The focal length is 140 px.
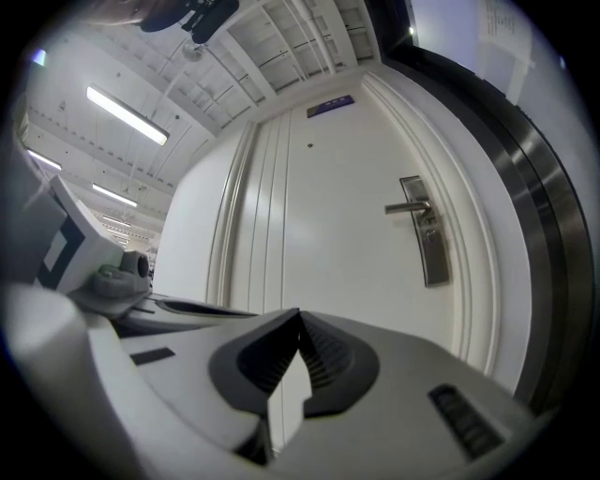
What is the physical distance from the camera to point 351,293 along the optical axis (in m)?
0.358

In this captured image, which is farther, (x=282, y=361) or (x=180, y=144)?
(x=180, y=144)

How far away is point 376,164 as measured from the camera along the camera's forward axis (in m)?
0.426

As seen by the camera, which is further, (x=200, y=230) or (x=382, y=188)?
(x=200, y=230)

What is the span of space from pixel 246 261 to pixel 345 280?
395mm

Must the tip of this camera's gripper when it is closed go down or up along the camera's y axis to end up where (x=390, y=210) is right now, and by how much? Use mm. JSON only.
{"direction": "up", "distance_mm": 120}

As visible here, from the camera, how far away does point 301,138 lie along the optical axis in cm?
63.9

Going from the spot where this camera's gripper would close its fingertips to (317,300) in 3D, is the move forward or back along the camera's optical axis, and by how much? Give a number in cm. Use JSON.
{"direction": "forward", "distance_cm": 28.6}

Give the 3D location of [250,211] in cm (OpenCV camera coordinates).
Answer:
(-22.3, -12.1, 63.2)

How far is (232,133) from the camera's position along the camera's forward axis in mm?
1083

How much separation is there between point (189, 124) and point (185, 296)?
1.900m

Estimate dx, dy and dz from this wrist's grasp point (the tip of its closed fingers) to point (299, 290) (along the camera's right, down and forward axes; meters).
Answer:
(0.010, 0.113, 0.319)

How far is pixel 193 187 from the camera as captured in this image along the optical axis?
3.499ft

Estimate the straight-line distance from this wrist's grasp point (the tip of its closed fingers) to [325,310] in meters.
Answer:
0.321

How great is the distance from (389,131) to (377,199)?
0.332m

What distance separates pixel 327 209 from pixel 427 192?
1.046ft

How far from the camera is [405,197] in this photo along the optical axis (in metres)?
0.358

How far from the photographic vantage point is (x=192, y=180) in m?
1.155

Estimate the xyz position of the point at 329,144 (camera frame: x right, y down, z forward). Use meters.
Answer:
(0.135, -0.404, 0.544)

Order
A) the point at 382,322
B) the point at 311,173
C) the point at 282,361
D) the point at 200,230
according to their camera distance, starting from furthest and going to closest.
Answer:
the point at 200,230
the point at 311,173
the point at 382,322
the point at 282,361

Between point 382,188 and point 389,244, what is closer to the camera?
point 389,244

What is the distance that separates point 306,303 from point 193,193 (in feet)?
4.077

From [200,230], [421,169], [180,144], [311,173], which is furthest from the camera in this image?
[180,144]

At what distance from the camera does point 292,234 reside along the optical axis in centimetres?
49.5

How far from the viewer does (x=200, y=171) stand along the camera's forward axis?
3.708 ft

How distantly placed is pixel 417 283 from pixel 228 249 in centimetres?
69.3

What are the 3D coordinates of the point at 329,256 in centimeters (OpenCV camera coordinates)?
(9.3, 5.8, 41.6)
